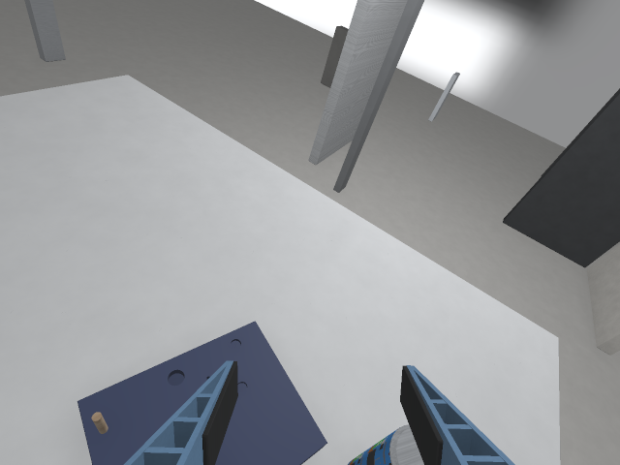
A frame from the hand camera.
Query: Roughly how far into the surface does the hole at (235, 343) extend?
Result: 0.004 m
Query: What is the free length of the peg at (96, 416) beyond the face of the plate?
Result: 0.040 m
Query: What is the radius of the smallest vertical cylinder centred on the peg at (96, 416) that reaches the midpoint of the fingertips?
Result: 0.146 m
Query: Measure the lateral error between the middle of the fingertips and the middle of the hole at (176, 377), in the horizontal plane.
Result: 0.133 m
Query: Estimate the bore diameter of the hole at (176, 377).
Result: 0.018 m
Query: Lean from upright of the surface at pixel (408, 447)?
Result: 90°
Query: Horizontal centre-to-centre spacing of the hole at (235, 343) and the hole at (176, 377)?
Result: 0.077 m
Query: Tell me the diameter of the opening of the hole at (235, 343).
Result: 0.013 m
